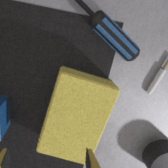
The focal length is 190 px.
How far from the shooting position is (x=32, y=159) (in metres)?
0.277

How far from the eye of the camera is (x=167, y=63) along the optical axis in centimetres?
24.9

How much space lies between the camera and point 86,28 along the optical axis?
0.231m

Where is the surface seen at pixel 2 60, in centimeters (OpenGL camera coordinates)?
(-10.6, 3.0, -23.1)

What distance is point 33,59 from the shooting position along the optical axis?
23.5 centimetres

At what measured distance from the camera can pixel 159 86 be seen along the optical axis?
0.263 m

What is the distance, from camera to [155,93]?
26.6 cm

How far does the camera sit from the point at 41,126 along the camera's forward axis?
10.35 inches

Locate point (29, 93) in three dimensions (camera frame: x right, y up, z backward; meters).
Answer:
(-0.074, -0.013, -0.247)

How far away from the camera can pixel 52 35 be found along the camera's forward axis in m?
0.229

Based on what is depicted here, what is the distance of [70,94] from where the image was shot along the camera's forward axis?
0.691ft

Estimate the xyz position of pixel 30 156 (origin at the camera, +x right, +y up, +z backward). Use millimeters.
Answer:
(-82, -112, -276)
